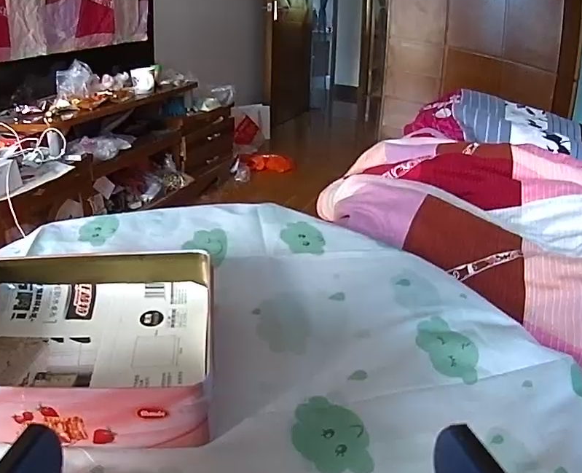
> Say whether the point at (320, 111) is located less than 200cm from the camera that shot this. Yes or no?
No
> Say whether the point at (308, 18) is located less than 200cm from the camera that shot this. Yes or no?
No
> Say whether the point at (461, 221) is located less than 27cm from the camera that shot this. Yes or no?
No
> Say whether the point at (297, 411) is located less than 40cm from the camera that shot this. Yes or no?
Yes
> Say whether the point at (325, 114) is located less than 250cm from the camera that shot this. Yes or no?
No
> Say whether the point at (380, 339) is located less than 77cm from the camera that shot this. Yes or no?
Yes
